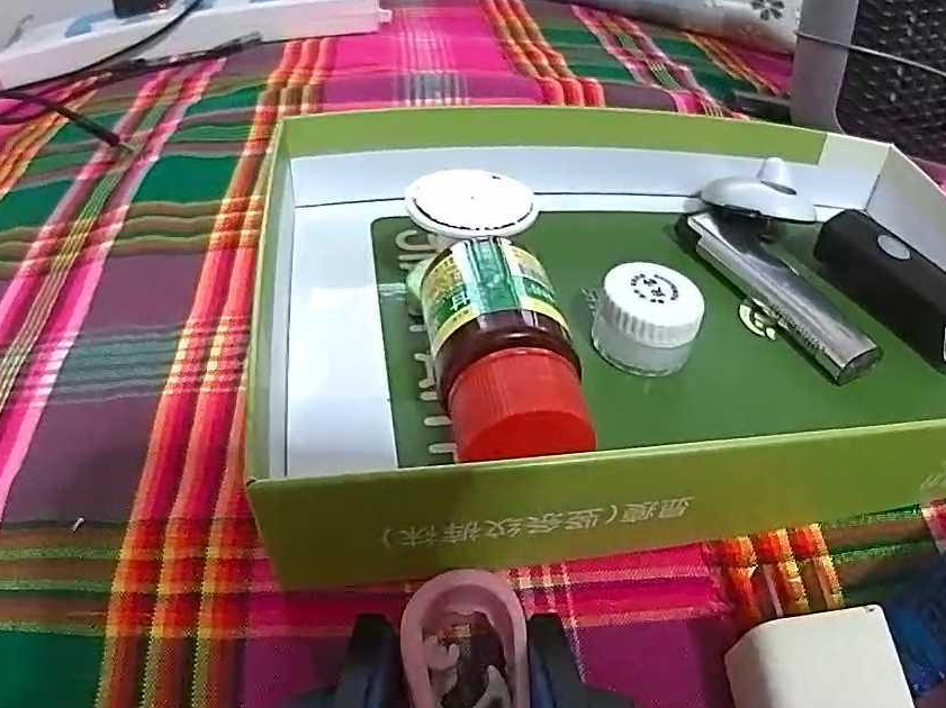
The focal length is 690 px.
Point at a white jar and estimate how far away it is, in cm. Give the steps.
Location: (645, 318)
Edges: (594, 303), (697, 335)
Span in the image = sqrt((697 - 594)^2 + (335 - 303)^2) = 108 px
Real span: about 2.7 cm
Distance = focal length * real span / span in the image = 690 * 2.7 / 108 = 17.3 cm
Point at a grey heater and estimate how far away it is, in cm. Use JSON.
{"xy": [903, 42], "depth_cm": 22.1}
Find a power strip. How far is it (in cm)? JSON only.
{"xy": [194, 20], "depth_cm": 33.3}
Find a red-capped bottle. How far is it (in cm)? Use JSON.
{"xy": [511, 357], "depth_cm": 13.3}
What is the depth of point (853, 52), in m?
0.23
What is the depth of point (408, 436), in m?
0.16
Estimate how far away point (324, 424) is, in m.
0.16
